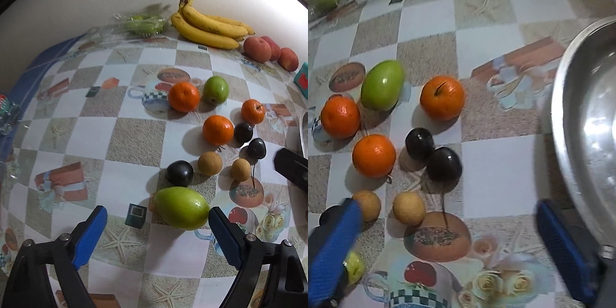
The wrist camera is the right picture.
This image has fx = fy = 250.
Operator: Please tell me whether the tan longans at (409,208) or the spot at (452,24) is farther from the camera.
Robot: The spot at (452,24)
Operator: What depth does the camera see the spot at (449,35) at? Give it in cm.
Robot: Around 23.9 cm
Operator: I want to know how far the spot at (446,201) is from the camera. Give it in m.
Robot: Around 0.192 m
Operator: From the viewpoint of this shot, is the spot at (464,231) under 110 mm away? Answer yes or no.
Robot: No
